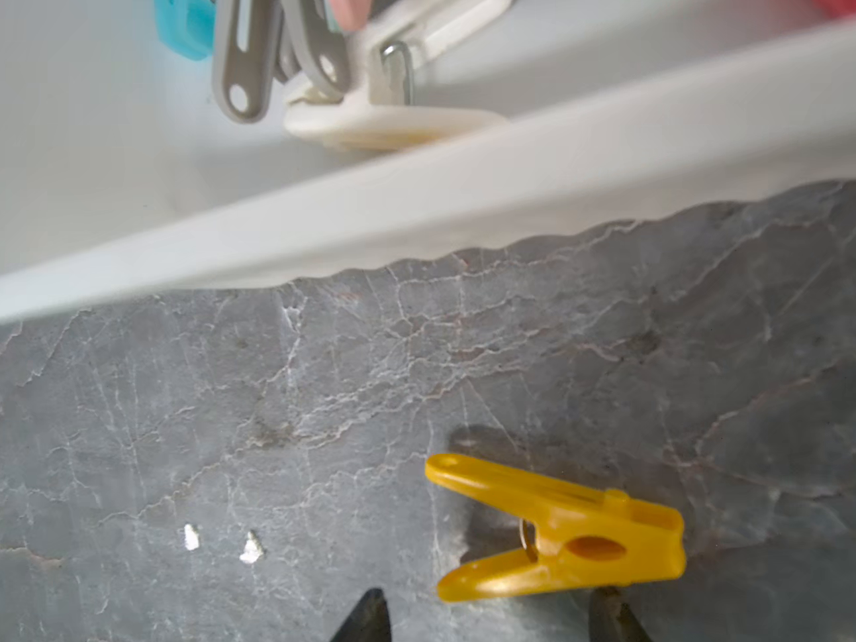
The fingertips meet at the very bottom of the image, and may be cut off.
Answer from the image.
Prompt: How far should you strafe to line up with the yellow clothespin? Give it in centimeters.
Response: 2.5 centimeters to the right

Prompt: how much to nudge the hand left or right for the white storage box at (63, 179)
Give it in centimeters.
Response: 9.6 centimeters to the left

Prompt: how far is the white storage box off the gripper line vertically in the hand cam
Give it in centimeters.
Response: 7.7 centimeters up

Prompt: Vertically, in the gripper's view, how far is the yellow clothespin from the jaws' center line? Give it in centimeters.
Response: 2.1 centimeters up

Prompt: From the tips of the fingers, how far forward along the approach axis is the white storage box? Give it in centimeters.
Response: ~4.4 centimeters

